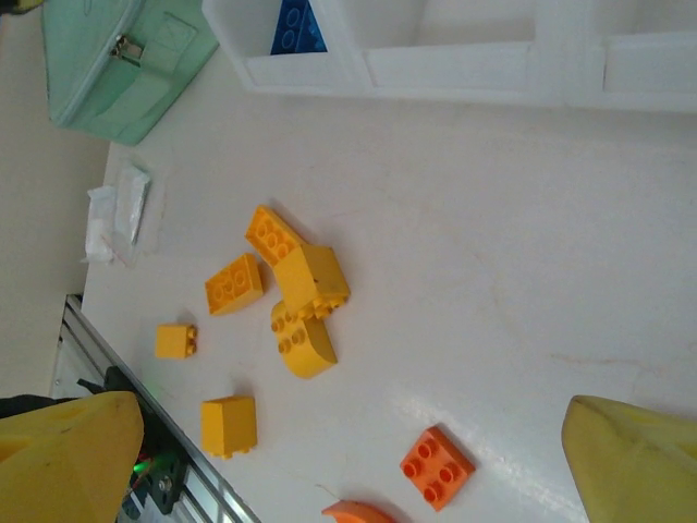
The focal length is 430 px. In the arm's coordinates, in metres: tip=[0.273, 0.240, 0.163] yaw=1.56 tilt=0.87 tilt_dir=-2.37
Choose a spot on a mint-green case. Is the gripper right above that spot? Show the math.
Mint-green case: at (120, 65)
Spot straight below the gripper: (548, 356)
Error right in the picture ≈ -0.350 m
Error up in the picture ≈ 0.252 m
Picture right, in the arm's axes = (cos(yaw), sin(yaw)) = (cos(1.56), sin(1.56)) = (0.011, 1.000)
Picture up, in the arm's axes = (-sin(yaw), cos(yaw)) = (-1.000, 0.011)
Move = error right × picture right + error up × picture up = -0.350 × (0.011, 1.000) + 0.252 × (-1.000, 0.011) = (-0.256, -0.347) m
Goal = tip + move = (0.273, 0.240) + (-0.256, -0.347) = (0.017, -0.107) m
Length of the move = √((-0.256)² + (-0.347)²) = 0.431 m
Lined up (within 0.02 m)? 0.431 ≥ 0.02, so no
